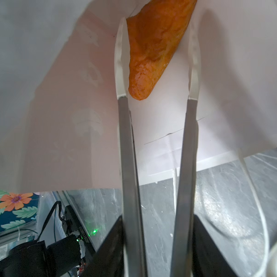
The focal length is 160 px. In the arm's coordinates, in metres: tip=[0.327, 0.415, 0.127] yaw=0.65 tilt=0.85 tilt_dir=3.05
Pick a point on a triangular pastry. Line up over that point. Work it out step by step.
Triangular pastry: pixel (153, 48)
Going straight down, the gripper lands at: (216, 186)
Gap right in the image ≈ -0.053 m
Gap up in the image ≈ 0.151 m
Image right, in the arm's axes = (cos(yaw), sin(yaw)) = (cos(0.65), sin(0.65)) = (0.796, 0.605)
Image up, in the arm's axes = (-sin(yaw), cos(yaw)) = (-0.605, 0.796)
Move = gap right × image right + gap up × image up = -0.053 × (0.796, 0.605) + 0.151 × (-0.605, 0.796) = (-0.134, 0.088) m
Goal = tip + move = (0.327, 0.415) + (-0.134, 0.088) = (0.193, 0.503) m
Distance to move = √((-0.134)² + 0.088²) = 0.160 m
Already lined up (within 0.02 m)? 0.160 ≥ 0.02, so no
